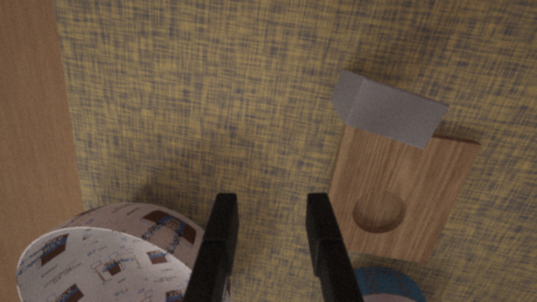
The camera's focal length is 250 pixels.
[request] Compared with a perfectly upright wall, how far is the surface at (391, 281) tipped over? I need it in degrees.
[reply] 0
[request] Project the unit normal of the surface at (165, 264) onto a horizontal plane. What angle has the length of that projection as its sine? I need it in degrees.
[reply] 0
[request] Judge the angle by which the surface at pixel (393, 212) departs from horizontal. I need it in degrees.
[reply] 1
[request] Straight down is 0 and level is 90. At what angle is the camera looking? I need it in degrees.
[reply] 22
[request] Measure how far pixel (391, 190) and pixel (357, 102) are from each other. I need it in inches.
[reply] 4
